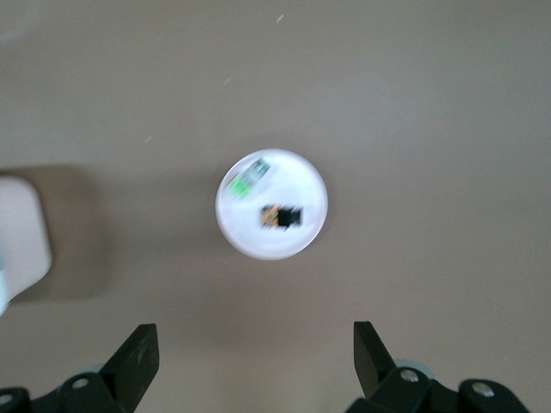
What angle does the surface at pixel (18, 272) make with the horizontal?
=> 79 degrees
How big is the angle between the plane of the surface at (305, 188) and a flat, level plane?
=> 5 degrees
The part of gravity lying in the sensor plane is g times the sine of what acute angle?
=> 11 degrees
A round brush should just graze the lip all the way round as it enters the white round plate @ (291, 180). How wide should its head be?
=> 7 inches
